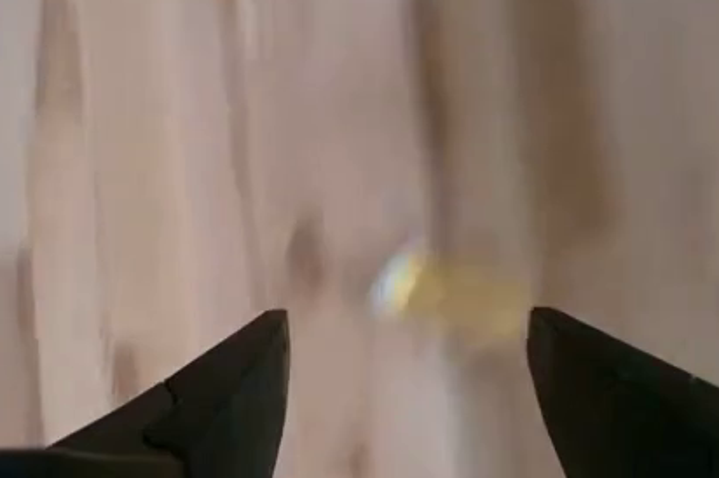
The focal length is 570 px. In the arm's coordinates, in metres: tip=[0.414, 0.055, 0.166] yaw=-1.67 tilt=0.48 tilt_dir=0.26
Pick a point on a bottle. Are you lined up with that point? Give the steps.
Bottle: pixel (449, 290)
Spot straight below the gripper: (450, 303)
Offset right in the image ≈ -0.001 m
Offset up in the image ≈ 0.006 m
Image right, in the arm's axes = (cos(yaw), sin(yaw)) = (cos(-1.67), sin(-1.67)) = (-0.099, -0.995)
Image up, in the arm's axes = (-sin(yaw), cos(yaw)) = (0.995, -0.099)
Move = offset right * image right + offset up * image up = -0.001 * (-0.099, -0.995) + 0.006 * (0.995, -0.099) = (0.006, 0.000) m
Goal = tip + move = (0.414, 0.055) + (0.006, 0.000) = (0.420, 0.055) m
Distance to move = sqrt(0.006^2 + 0.000^2) = 0.006 m
Lined up (within 0.02 m)? 0.006 < 0.02, so yes
